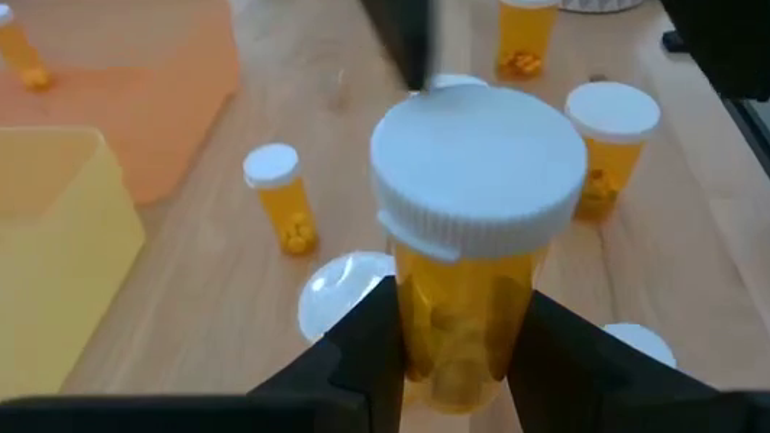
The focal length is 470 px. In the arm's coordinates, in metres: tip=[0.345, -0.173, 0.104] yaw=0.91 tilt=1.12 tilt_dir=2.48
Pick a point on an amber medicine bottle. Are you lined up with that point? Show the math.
Amber medicine bottle: at (469, 244)
Where the gripper would land if it went straight down: (455, 300)
Offset right in the image ≈ -0.003 m
Offset up in the image ≈ -0.025 m (as if seen from straight overhead; perspective puts the point's pixel above the landing spot)
Image right, in the arm's axes = (cos(yaw), sin(yaw)) = (cos(0.91), sin(0.91)) = (0.614, 0.790)
Image up, in the arm's axes = (-sin(yaw), cos(yaw)) = (-0.790, 0.614)
Move = offset right * image right + offset up * image up = -0.003 * (0.614, 0.790) + (-0.025) * (-0.790, 0.614) = (0.018, -0.018) m
New position = tip + move = (0.345, -0.173) + (0.018, -0.018) = (0.363, -0.191) m
Distance to move = sqrt(0.018^2 + (-0.018)^2) = 0.025 m
Lined up (within 0.02 m)? 0.025 >= 0.02, so no
